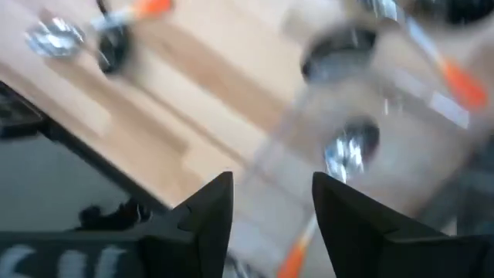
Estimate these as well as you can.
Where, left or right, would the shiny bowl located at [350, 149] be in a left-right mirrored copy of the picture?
left
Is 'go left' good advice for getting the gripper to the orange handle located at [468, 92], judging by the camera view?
no
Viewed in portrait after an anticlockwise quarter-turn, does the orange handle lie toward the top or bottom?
top
